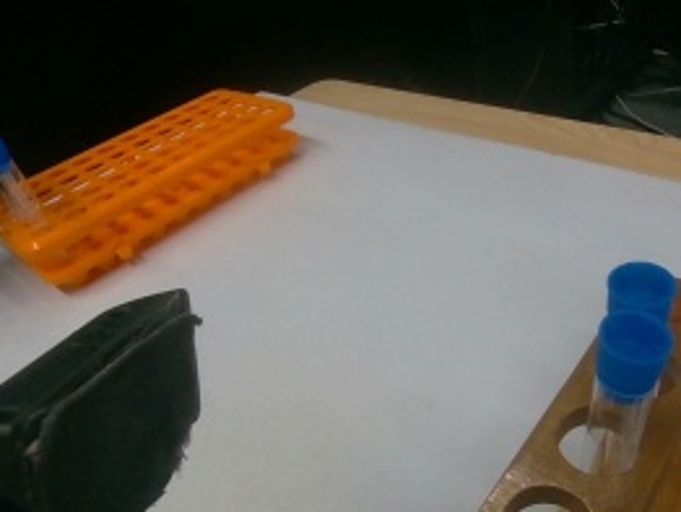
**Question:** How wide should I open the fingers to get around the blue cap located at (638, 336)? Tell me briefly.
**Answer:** Something like 1.5 cm.

